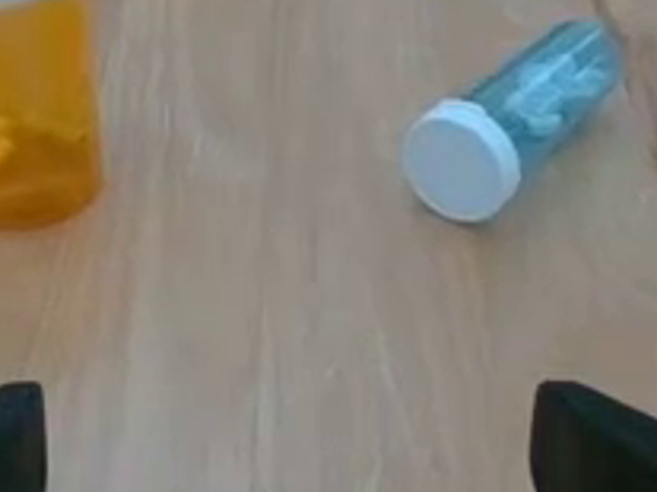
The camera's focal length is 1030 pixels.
- Work out how far the spot at pixel (23, 106) is from the camera's viewpoint.
a. 13.0 cm
b. 21.1 cm
- b
- What's the additional depth of the spot at pixel (633, 46) compared with the spot at pixel (579, 296)?
a. 7.3 cm
b. 4.1 cm
- a
- Guess how far the spot at pixel (547, 325) is from the lens.
a. 2.7 cm
b. 5.4 cm
c. 10.8 cm
d. 21.8 cm
- d
- What is the direct line distance between the toppled teal bottle near (518, 115) and the spot at pixel (239, 388)?
a. 60.1 cm
b. 17.1 cm
c. 9.1 cm
d. 32.0 cm
- c
- Is the toppled teal bottle near (518, 115) at less than 20 cm from the camera?
a. Yes
b. No
- b
- Please tell me the depth of the spot at pixel (484, 195) as seen from the camera.
a. 23.1 cm
b. 8.0 cm
c. 4.7 cm
d. 13.6 cm
- a
- Guess how far the spot at pixel (71, 366) is from the lens.
a. 4.8 cm
b. 20.3 cm
c. 9.9 cm
d. 2.3 cm
- b
